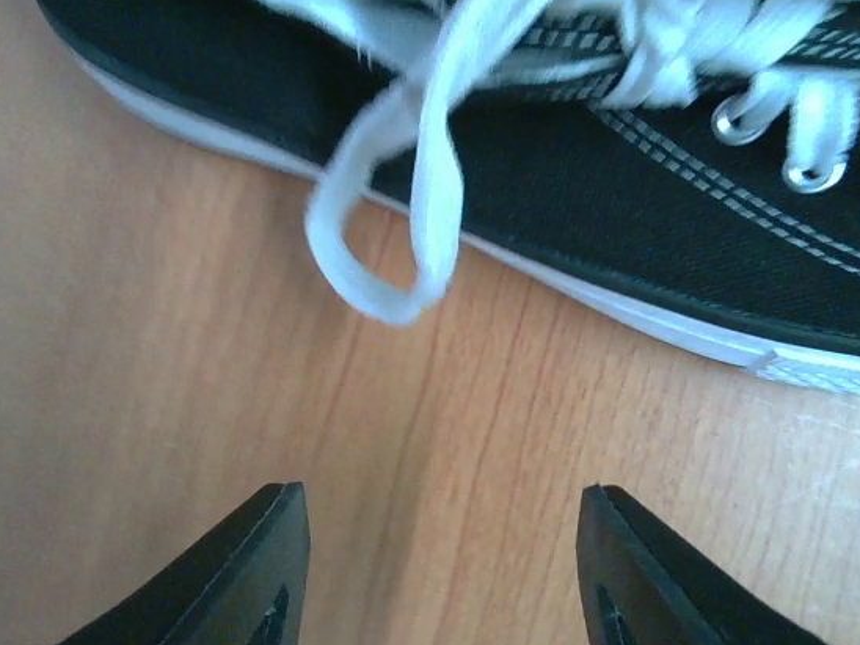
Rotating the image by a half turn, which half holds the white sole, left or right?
Left
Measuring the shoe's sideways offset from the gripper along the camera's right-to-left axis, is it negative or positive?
Negative
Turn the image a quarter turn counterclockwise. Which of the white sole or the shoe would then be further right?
The white sole
